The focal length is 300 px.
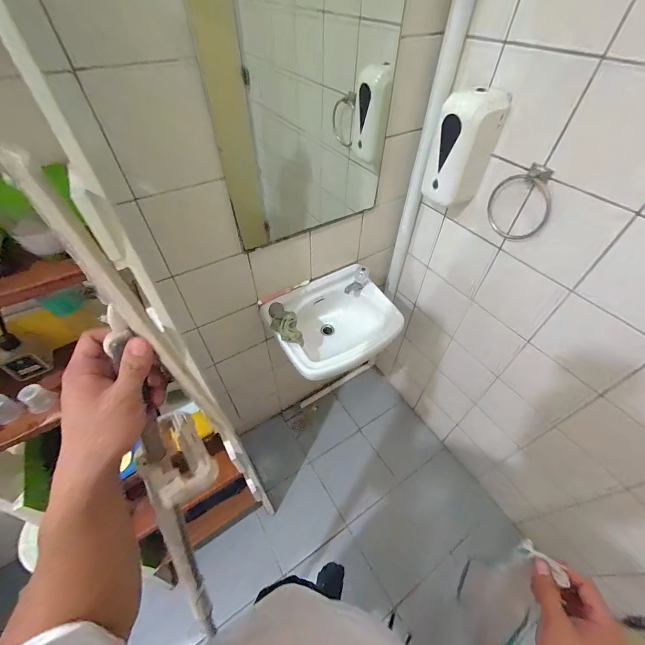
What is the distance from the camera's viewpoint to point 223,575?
114.8 cm

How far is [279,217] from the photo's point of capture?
6.651 feet

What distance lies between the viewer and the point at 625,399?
0.720 m

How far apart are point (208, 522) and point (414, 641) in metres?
0.832

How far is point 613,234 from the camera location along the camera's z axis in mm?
614

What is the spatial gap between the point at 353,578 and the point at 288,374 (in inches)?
32.41

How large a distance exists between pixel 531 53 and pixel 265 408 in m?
1.421

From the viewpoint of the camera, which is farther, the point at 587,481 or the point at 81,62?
the point at 587,481

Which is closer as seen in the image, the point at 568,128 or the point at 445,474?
the point at 568,128

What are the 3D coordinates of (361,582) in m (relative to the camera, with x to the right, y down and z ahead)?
(0.149, 0.990, 1.153)

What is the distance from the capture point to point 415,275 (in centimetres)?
115.2

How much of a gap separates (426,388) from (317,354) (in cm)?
68.0

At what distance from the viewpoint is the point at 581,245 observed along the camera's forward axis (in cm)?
66.9

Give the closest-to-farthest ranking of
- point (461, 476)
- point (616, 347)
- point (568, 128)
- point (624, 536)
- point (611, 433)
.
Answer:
point (568, 128) → point (616, 347) → point (611, 433) → point (624, 536) → point (461, 476)

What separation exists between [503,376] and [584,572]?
2.108 ft

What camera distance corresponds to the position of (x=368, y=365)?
1.626 metres

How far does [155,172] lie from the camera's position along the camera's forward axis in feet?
2.402

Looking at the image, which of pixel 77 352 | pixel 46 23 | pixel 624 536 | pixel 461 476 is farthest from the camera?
pixel 461 476

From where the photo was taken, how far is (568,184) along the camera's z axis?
0.644m

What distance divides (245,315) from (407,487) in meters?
1.055

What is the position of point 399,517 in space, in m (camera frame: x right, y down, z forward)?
(0.322, 0.810, 1.256)

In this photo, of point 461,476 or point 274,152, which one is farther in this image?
point 274,152

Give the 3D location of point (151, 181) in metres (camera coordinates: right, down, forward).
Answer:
(-0.408, -0.338, 0.722)
